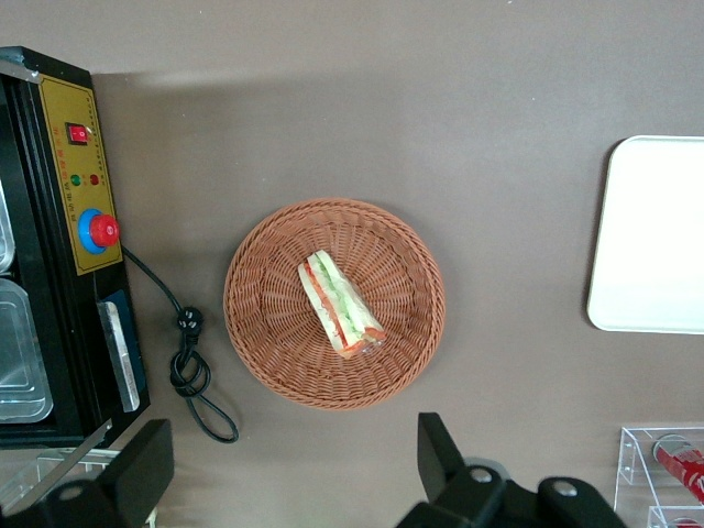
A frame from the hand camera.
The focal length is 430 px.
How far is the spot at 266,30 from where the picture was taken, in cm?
54.8 cm.
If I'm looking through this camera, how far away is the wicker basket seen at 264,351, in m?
0.603 m.
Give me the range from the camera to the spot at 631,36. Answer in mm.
530 mm.
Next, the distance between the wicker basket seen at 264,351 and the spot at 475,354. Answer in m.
0.306 m.
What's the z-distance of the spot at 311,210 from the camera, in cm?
53.8 cm.
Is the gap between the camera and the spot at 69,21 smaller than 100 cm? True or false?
True.
